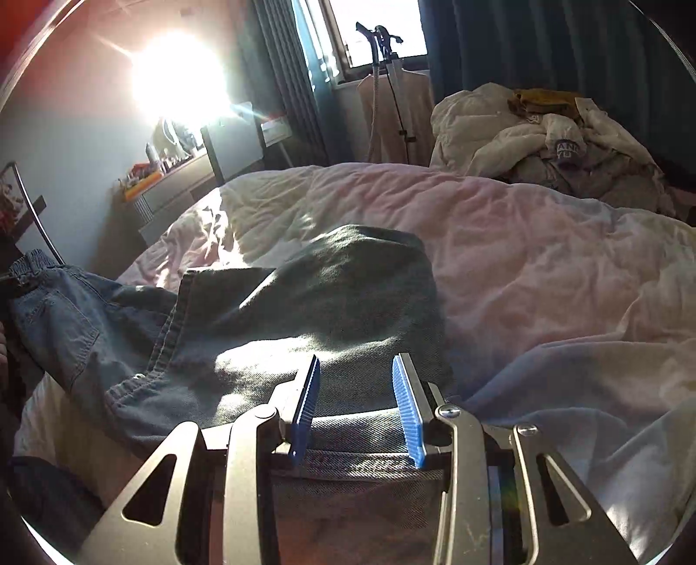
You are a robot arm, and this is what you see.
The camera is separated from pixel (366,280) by twenty-one centimetres.
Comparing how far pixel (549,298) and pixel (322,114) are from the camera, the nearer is pixel (549,298).
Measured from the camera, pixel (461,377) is eighteen centimetres away.
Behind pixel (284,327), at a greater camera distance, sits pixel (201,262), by nineteen centimetres.
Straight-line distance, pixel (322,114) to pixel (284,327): one hundred fifty-seven centimetres.
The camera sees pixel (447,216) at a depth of thirty-two centimetres.
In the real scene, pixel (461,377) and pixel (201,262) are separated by forty-three centimetres, point to point.
